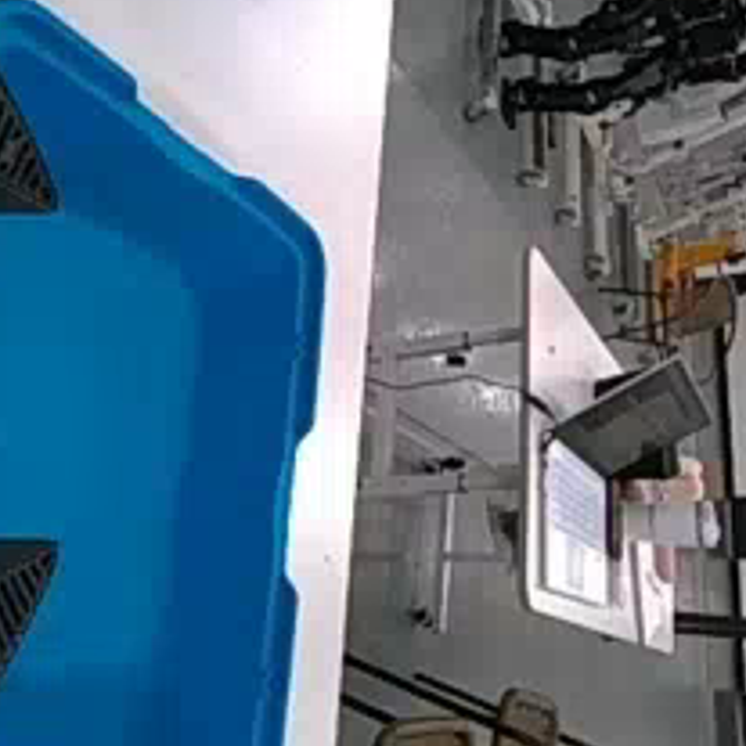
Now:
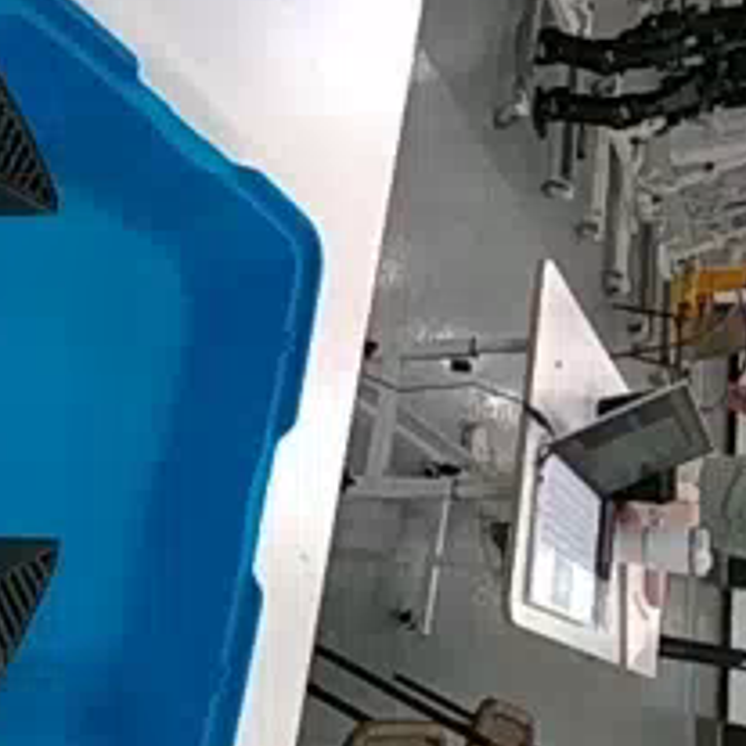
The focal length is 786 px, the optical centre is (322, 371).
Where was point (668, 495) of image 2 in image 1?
[671, 470]
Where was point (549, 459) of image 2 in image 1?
[552, 444]
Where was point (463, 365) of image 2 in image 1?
[457, 359]
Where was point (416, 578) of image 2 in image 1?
[428, 575]
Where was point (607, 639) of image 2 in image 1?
[623, 618]
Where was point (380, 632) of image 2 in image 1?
[396, 632]
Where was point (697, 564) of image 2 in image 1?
[705, 536]
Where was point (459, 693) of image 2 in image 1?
[480, 686]
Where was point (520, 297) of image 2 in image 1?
[508, 286]
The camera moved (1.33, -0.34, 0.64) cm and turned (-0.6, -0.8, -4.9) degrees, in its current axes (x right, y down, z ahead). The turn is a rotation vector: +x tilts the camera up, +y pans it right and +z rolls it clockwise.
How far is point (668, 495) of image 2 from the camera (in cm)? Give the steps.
Same point in image 1: (671, 470)
Lens distortion: small
Without the rotation = (671, 470) rotated by (0.6, 0.8, 4.9) degrees = (674, 492)
Disparity in x = 674 − 668 = 6 px, too small to triangulate
Estimated depth ≈ 148.9 cm
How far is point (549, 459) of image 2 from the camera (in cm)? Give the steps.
Same point in image 1: (552, 444)
Lens distortion: small
Without the rotation = (552, 444) rotated by (0.6, 0.8, 4.9) degrees = (557, 456)
Disparity in x = 557 − 549 = 8 px, too small to triangulate
Estimated depth ≈ 122.5 cm
